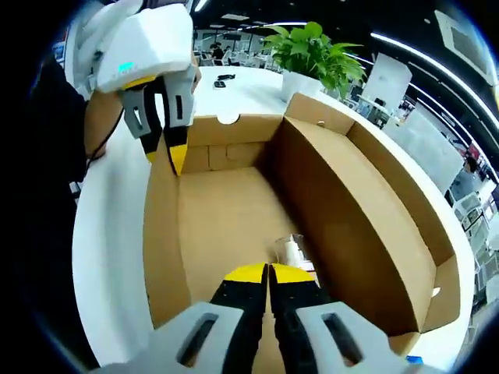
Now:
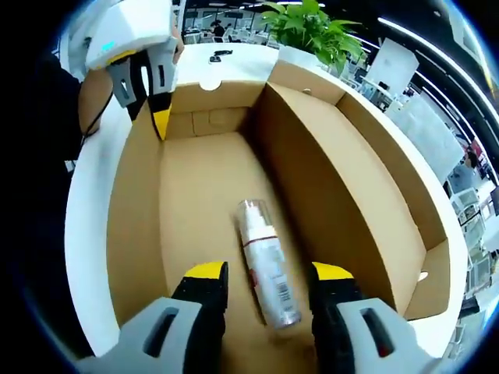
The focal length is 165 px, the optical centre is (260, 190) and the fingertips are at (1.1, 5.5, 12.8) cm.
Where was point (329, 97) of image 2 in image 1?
[340, 128]
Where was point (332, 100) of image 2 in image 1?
[343, 131]
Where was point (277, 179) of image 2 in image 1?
[298, 214]
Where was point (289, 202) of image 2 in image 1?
[312, 235]
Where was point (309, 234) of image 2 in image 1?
[330, 263]
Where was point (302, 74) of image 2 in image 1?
[318, 107]
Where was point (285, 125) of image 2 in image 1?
[304, 160]
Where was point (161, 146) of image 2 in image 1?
[177, 181]
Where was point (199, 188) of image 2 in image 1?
[222, 226]
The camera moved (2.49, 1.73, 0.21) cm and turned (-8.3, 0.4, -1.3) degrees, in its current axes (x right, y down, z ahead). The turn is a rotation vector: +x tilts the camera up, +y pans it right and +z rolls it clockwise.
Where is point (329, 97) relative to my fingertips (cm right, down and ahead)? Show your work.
In image 1: (340, 128)
Lens distortion: noticeable, but triangulation still works here
Corrected for the turn = (340, 128) rotated by (8.3, -0.4, 1.3) degrees = (346, 101)
Disparity in x = 346 − 329 = 17 px
Pixels from centre = 346 − 260 = 86 px
Depth = (focal length × move right − pixels from centre × move ahead) ÷ disparity = (165 × 2.49 − 86 × 0.21) ÷ 17 = (410.85 − 18.06) ÷ 17 = 392.79 ÷ 17 = 23.1 cm
Right of the camera ≈ 11.7 cm
Down from the camera ≈ -15.9 cm
From the fingertips = (right, down, depth) − fingertips = (11.7, -15.9, 23.1) − (1.1, 5.5, 12.8) = (10.6, -21.4, 10.3) cm
Between the fingers? no
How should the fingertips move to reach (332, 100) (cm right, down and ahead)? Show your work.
In image 1: (343, 131)
Lens distortion: noticeable, but triangulation still works here
Corrected for the turn = (343, 131) rotated by (8.3, -0.4, 1.3) degrees = (349, 105)
Disparity in x = 349 − 332 = 17 px
Pixels from centre = 349 − 260 = 89 px
Depth = (focal length × move right − pixels from centre × move ahead) ÷ disparity = (165 × 2.49 − 89 × 0.21) ÷ 17 = (410.85 − 18.69) ÷ 17 = 392.16 ÷ 17 = 23.1 cm
Right of the camera ≈ 12.2 cm
Down from the camera ≈ -15.3 cm
From the fingertips = (right, down, depth) − fingertips = (12.2, -15.3, 23.1) − (1.1, 5.5, 12.8) = (11.1, -20.8, 10.3) cm
Between the fingers? no
